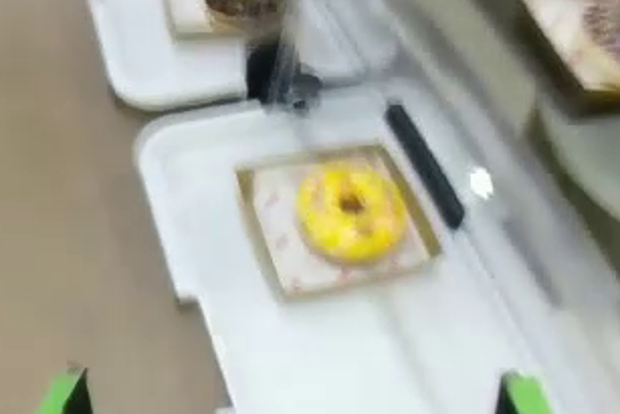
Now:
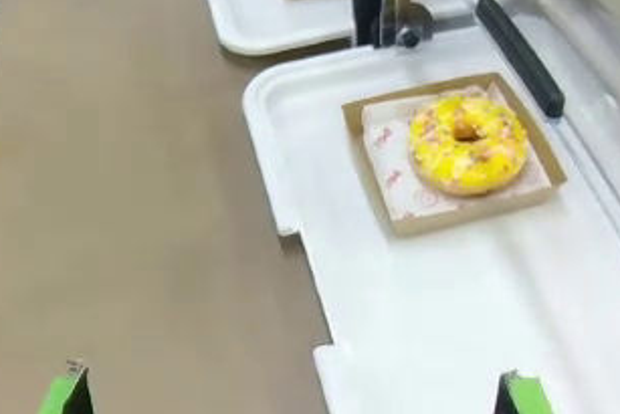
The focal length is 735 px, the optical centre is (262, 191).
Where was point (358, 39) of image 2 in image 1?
[248, 96]
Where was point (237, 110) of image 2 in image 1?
[130, 162]
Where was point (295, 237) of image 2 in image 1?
[192, 301]
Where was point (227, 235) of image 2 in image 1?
[124, 294]
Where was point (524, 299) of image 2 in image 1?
[404, 364]
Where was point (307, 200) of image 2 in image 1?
[202, 262]
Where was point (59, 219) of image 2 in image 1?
out of view
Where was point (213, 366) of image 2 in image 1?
out of view
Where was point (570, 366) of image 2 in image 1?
out of view
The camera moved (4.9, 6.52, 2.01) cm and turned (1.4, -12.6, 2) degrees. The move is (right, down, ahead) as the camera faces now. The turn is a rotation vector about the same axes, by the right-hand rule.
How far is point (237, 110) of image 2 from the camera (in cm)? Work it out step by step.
Same point in image 1: (130, 162)
Lens distortion: small
Without the rotation = (130, 162) rotated by (-1.4, 12.6, -2) degrees = (292, 182)
Disparity in y = 182 - 110 = 72 px
Pixels from centre = 182 - 191 = -9 px
Depth = (focal length × move down - pixels from centre × move ahead) / disparity = (735 × 6.52 - (-9) × 2.01) / 72 = (4792.2 - (-18.09)) / 72 = 4810.29 / 72 = 66.8 cm
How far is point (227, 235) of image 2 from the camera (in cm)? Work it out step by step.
Same point in image 1: (124, 294)
Lens distortion: small
Without the rotation = (124, 294) rotated by (-1.4, 12.6, -2) degrees = (291, 313)
Disparity in y = 313 - 235 = 78 px
Pixels from centre = 313 - 191 = 122 px
Depth = (focal length × move down - pixels from centre × move ahead) / disparity = (735 × 6.52 - 122 × 2.01) / 78 = (4792.2 - 245.22) / 78 = 4546.98 / 78 = 58.3 cm
